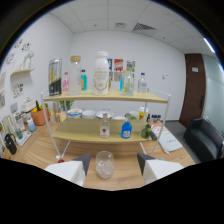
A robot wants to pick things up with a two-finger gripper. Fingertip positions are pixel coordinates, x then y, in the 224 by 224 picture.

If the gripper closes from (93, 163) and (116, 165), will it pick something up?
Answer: Yes

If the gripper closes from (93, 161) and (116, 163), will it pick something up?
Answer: Yes

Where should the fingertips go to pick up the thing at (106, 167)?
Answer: [[93, 161], [116, 161]]

